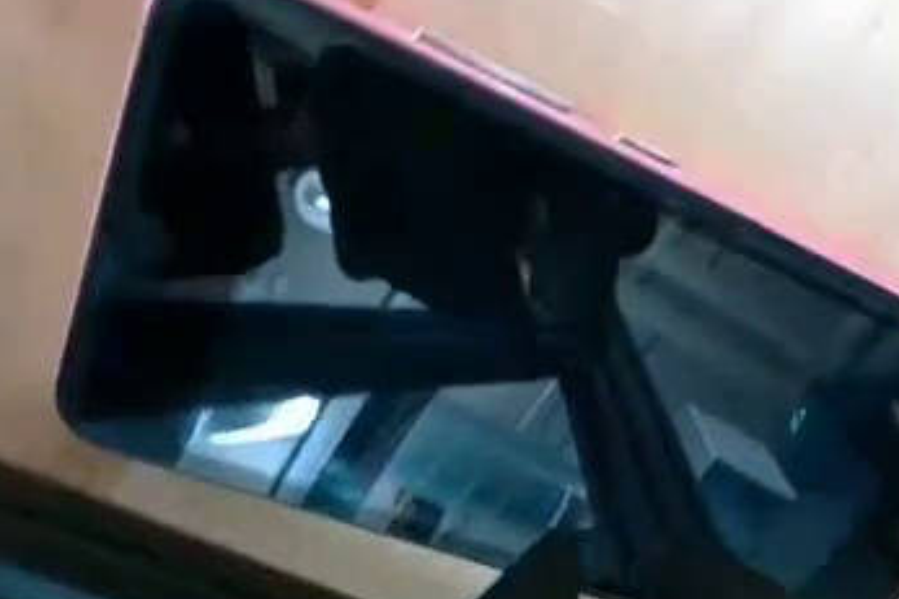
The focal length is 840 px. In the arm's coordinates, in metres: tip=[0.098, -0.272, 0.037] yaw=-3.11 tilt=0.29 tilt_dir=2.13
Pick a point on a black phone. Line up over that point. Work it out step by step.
Black phone: pixel (483, 281)
Spot straight below the gripper: (570, 404)
Offset right in the picture ≈ -0.013 m
Offset up in the picture ≈ 0.022 m
Picture right, in the arm's axes = (cos(yaw), sin(yaw)) = (cos(-3.11), sin(-3.11)) = (-1.000, -0.032)
Picture up, in the arm's axes = (-sin(yaw), cos(yaw)) = (0.032, -1.000)
Move = offset right · picture right + offset up · picture up = -0.013 · (-1.000, -0.032) + 0.022 · (0.032, -1.000) = (0.014, -0.022) m
Target = tip + move = (0.098, -0.272) + (0.014, -0.022) = (0.112, -0.294) m
Distance to move = √(0.014² + (-0.022)²) = 0.026 m
Lined up before the move (within 0.02 m)? 0.026 ≥ 0.02, so no
